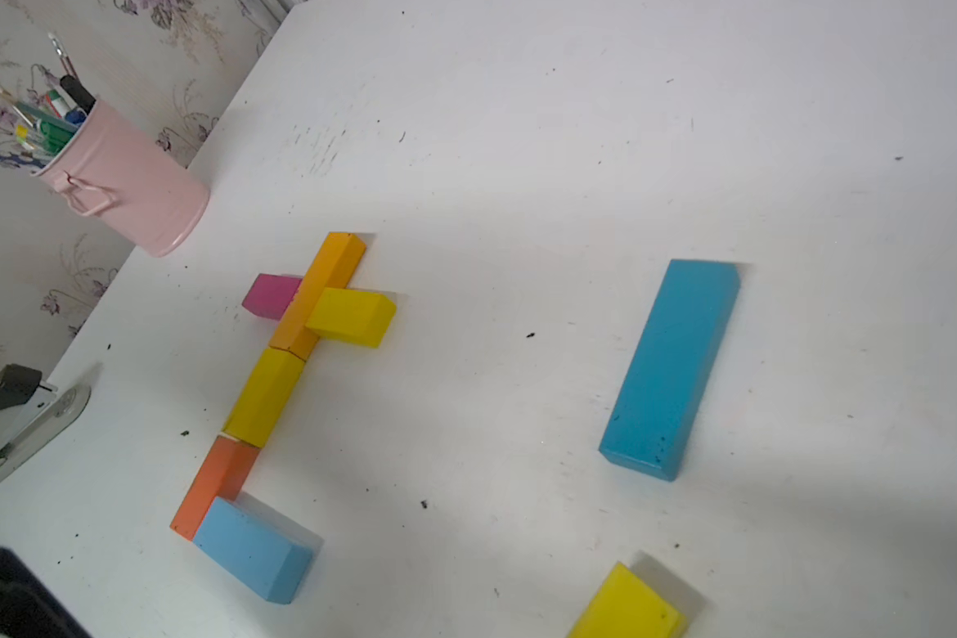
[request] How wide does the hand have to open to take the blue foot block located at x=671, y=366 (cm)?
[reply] Roughly 3.0 cm.
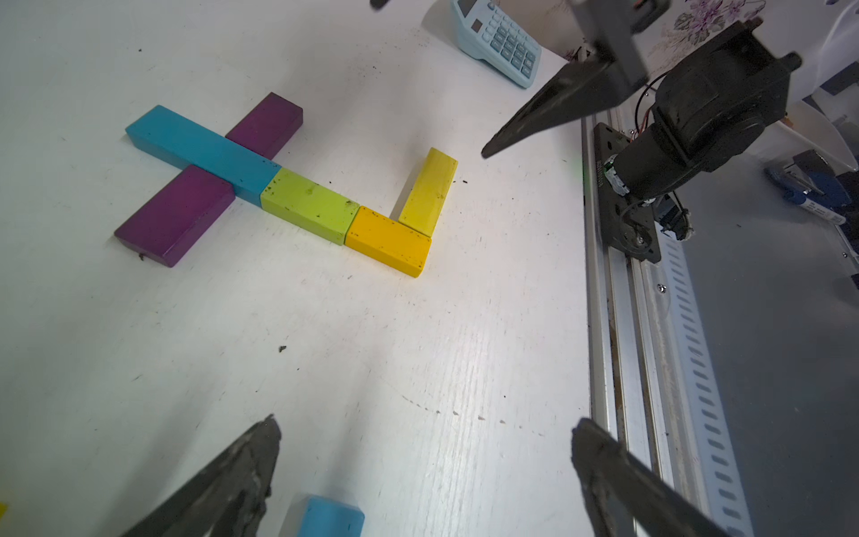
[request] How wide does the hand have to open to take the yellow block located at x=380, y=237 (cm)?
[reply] Roughly 3.1 cm.
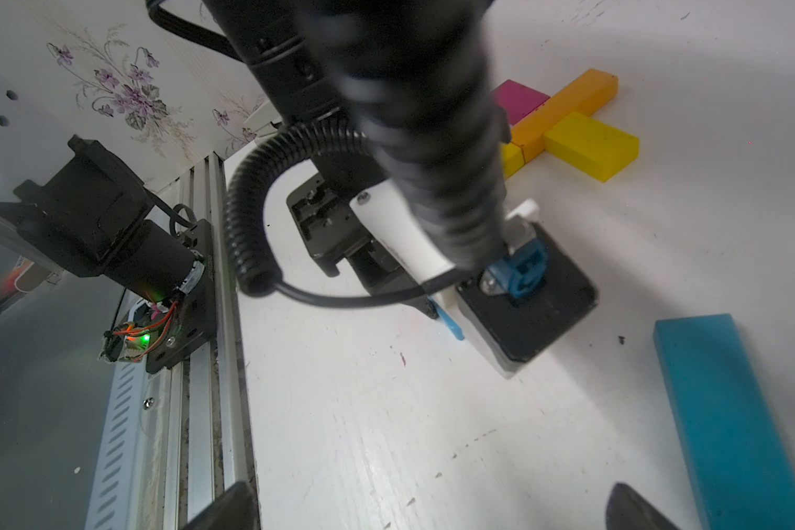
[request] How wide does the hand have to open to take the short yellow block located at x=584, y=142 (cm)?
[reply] Roughly 3.6 cm.
